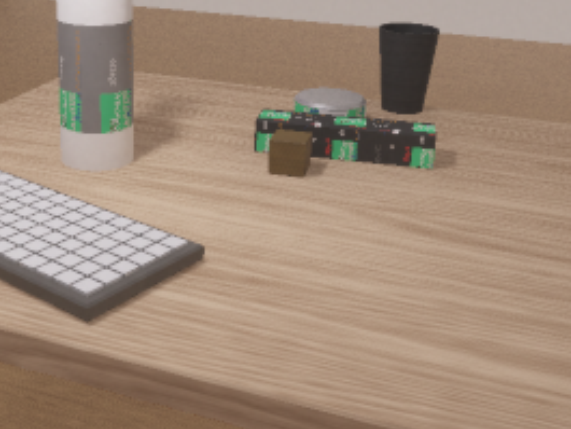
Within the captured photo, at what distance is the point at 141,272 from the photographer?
25.46 inches

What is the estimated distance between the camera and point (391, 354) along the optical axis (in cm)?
59.8

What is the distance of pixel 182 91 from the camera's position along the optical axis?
1155mm

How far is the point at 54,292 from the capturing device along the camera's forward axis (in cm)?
61.4

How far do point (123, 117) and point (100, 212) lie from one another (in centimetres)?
15.8

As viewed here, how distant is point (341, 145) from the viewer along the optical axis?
0.931 meters

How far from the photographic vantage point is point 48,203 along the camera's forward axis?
74.4 centimetres

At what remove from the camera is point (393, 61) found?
1.078 metres

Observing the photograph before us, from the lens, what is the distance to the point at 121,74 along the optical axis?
0.844 metres

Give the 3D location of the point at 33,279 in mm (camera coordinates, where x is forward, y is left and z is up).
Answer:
(626, 184, -48)

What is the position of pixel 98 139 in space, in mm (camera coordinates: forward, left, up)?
(855, 188, 75)

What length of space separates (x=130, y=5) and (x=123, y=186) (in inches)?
7.03

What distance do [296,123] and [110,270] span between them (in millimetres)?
347
